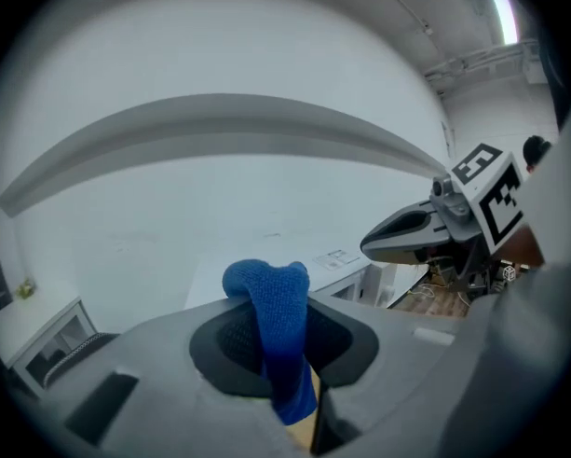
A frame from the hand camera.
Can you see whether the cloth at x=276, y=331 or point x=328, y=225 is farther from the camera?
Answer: Point x=328, y=225 lies farther out.
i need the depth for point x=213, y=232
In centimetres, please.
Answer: Around 51.9 centimetres.
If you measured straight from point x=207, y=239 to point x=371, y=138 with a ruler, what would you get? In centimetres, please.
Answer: Just about 104.1 centimetres.
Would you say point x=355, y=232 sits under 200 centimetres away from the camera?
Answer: yep
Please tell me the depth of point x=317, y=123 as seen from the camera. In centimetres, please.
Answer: The camera is 56.3 centimetres from point x=317, y=123.
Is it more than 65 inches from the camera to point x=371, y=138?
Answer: nope
